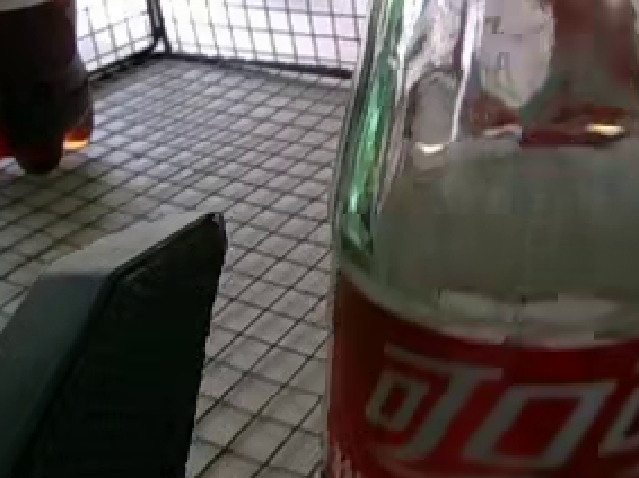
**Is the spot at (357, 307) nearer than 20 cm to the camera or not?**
Yes

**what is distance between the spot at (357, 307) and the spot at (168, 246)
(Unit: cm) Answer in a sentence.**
The Euclidean distance from the spot at (357, 307) to the spot at (168, 246) measures 2.0 cm.

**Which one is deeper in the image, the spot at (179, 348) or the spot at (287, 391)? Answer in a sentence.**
Between the spot at (287, 391) and the spot at (179, 348), the one lying at greater depth is the spot at (287, 391).

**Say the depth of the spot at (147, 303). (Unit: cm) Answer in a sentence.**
Looking through the camera, the spot at (147, 303) is about 8.4 cm away.

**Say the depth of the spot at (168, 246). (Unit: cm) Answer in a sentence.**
The z-distance from the camera to the spot at (168, 246) is 9.1 cm.

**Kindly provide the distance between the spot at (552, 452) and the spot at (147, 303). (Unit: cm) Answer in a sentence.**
The direct distance between the spot at (552, 452) and the spot at (147, 303) works out to 4.1 cm.

